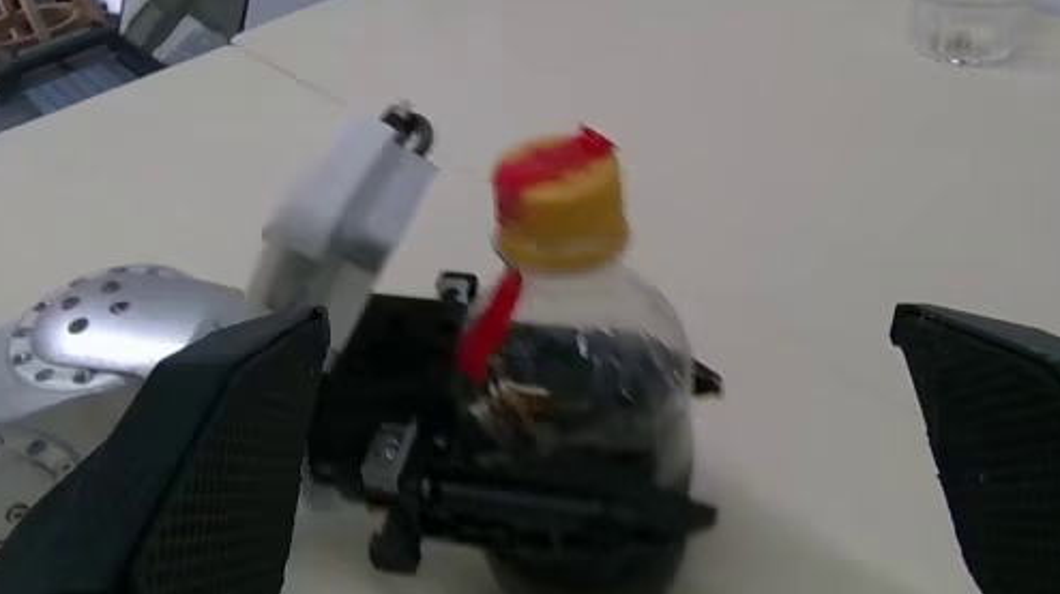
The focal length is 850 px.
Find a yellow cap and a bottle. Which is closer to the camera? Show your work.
Yellow cap: pixel (558, 185), depth ≈ 18.6 cm
Bottle: pixel (576, 363), depth ≈ 21.1 cm
Depths: 18.6 < 21.1
Answer: yellow cap
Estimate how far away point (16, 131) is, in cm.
64.4
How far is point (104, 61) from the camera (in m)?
1.102
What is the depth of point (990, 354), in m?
0.083
